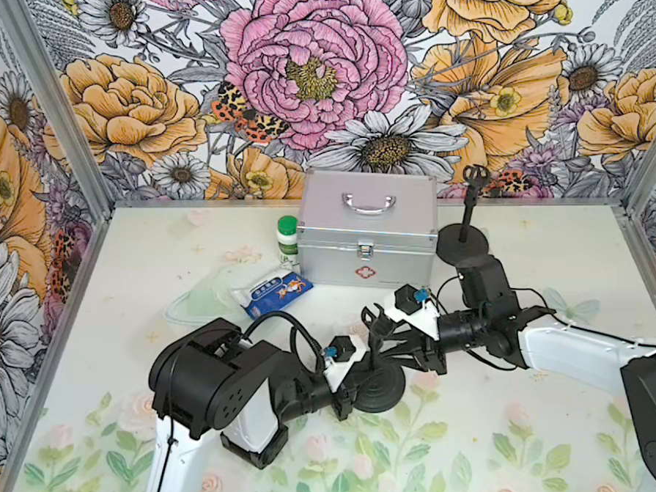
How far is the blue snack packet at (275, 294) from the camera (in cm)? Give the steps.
Actual span ≈ 12.1 cm
Edges: (247, 311), (303, 278)
Apparent span = sqrt((303 - 247)^2 + (311 - 278)^2) = 65 px
Focal length ≈ 560 px
Distance = focal length * actual span / apparent span = 560 * 12.1 / 65 = 104.2 cm
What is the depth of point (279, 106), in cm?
108.5
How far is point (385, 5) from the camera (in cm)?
93.8
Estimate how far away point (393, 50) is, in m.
1.00
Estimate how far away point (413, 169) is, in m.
1.21
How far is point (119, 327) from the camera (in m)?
1.05
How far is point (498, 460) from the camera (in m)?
0.88
